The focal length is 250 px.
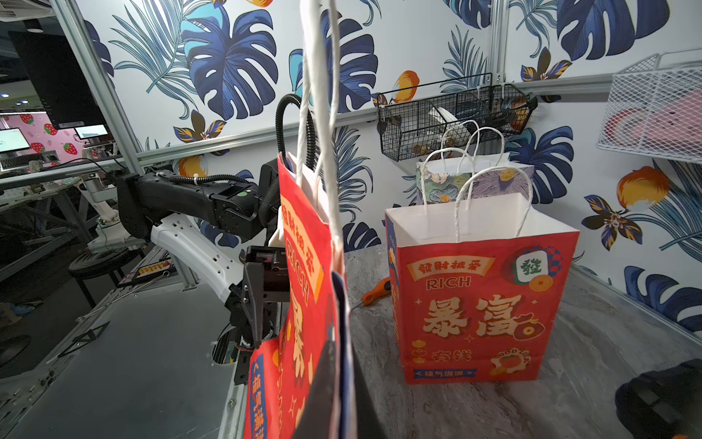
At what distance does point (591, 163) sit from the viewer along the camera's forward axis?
55.4 cm

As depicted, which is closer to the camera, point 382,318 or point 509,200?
point 509,200

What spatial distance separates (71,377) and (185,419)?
13.55 inches

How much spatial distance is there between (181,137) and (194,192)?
0.347 meters

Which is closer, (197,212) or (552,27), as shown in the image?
(197,212)

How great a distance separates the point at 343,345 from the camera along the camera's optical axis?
86 mm

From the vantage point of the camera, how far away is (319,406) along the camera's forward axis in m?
0.064

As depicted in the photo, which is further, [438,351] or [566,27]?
[566,27]

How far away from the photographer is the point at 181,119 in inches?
25.14

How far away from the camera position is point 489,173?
503mm

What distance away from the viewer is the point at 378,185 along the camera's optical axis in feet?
2.689

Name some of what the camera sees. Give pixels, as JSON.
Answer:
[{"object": "red paper bag", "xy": [304, 284]}]

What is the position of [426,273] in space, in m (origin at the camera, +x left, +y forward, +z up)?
(-0.116, 0.330, -0.073)

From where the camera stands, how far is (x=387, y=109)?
2.295 ft

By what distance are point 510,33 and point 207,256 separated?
0.916m

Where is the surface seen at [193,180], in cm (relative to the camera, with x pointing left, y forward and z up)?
(25.1, 42.1, 5.5)

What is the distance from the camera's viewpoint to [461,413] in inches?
14.92

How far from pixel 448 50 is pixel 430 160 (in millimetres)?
307
